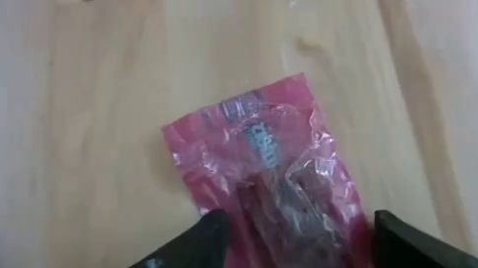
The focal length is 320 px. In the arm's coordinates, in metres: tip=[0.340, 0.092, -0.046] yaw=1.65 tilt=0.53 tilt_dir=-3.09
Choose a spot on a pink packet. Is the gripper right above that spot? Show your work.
Pink packet: pixel (286, 237)
Going straight down, the gripper lands at: (304, 229)
Offset right in the image ≈ -0.007 m
Offset up in the image ≈ -0.003 m
Image right, in the arm's axes = (cos(yaw), sin(yaw)) = (cos(1.65), sin(1.65)) = (-0.079, 0.997)
Image up, in the arm's axes = (-sin(yaw), cos(yaw)) = (-0.997, -0.079)
Move = offset right × image right + offset up × image up = -0.007 × (-0.079, 0.997) + (-0.003) × (-0.997, -0.079) = (0.004, -0.007) m
Target = tip + move = (0.340, 0.092) + (0.004, -0.007) = (0.344, 0.085) m
Length of the move = √(0.004² + (-0.007)²) = 0.008 m
Lined up (within 0.02 m)? 0.008 < 0.02, so yes
